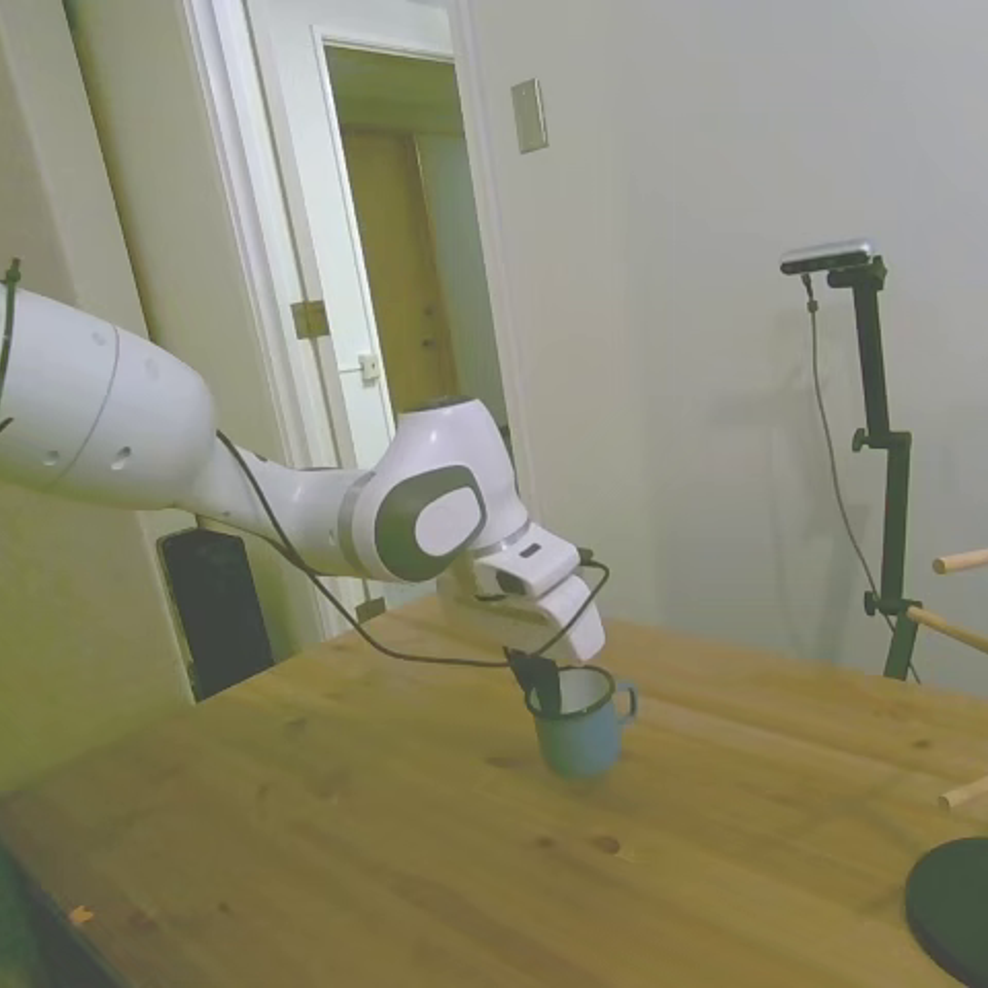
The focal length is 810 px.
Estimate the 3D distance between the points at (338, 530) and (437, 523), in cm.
8.1
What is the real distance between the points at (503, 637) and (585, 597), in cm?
11.5
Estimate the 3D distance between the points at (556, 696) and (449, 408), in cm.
32.6
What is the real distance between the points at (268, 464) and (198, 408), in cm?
17.4
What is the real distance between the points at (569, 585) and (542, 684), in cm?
13.9
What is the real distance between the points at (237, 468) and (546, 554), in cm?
26.5
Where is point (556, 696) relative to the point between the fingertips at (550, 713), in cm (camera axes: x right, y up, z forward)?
0.7, 2.0, -1.2
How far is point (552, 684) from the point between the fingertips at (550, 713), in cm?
4.1
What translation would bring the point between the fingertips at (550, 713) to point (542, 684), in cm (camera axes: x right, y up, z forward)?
-0.7, 3.8, -3.5
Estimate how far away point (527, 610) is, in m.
0.743
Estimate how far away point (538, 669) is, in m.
0.792
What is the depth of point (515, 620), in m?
0.761
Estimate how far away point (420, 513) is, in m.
0.630
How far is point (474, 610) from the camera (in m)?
0.805
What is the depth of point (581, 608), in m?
0.717
